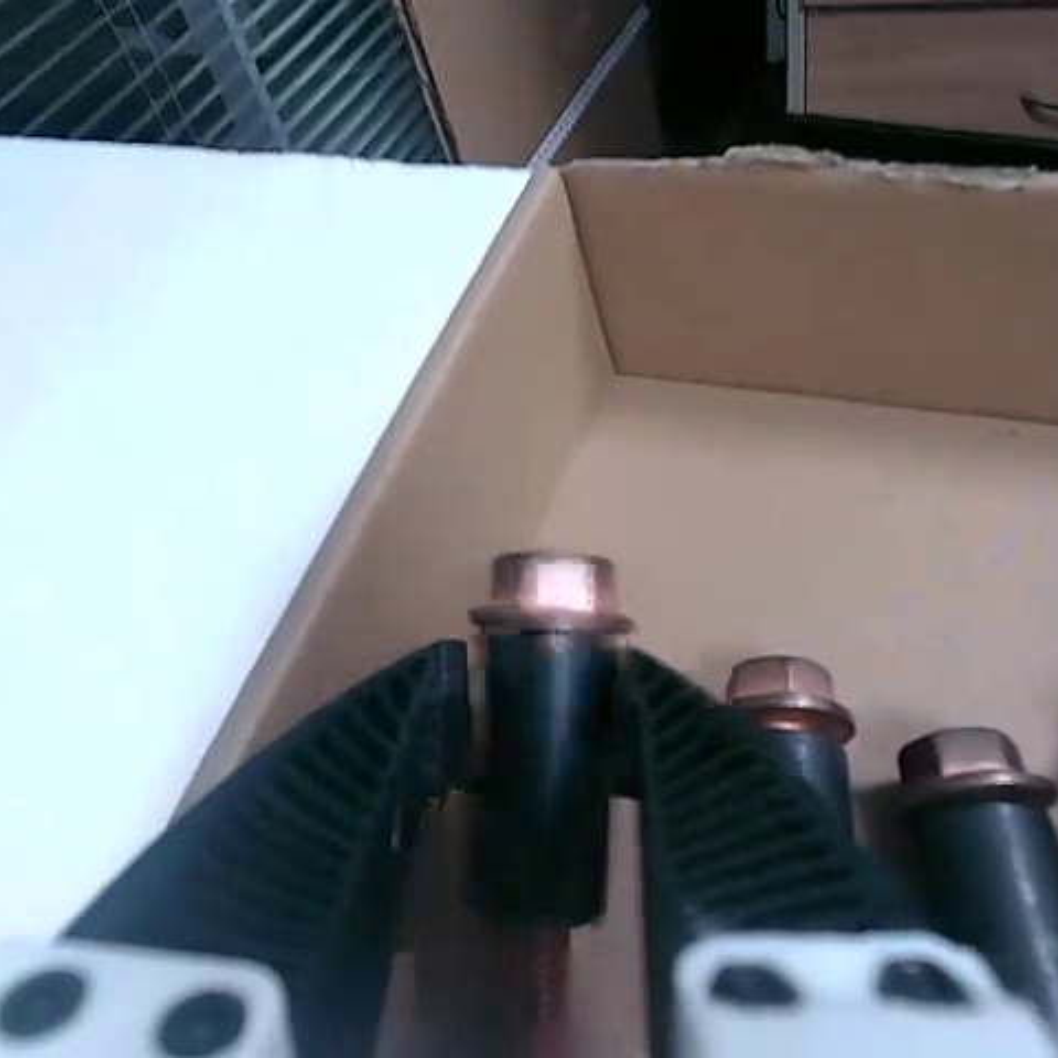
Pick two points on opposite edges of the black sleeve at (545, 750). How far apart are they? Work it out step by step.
True size ~ 3.5 cm
Edges: (532, 926), (554, 633)
Size in pixels = sqrt((554 - 532)**2 + (926 - 633)**2) = 294 px
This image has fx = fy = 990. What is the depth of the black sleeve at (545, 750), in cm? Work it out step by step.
Distance from the camera = focal length * true size / size in pixels = 990 * 3.5 / 294 = 11.8 cm
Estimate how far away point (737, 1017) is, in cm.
7.0
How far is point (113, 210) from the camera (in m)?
0.284
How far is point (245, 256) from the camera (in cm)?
25.6
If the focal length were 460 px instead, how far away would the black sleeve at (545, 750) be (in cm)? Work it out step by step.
Distance from the camera = focal length * true size / size in pixels = 460 * 3.5 / 294 = 5.5 cm
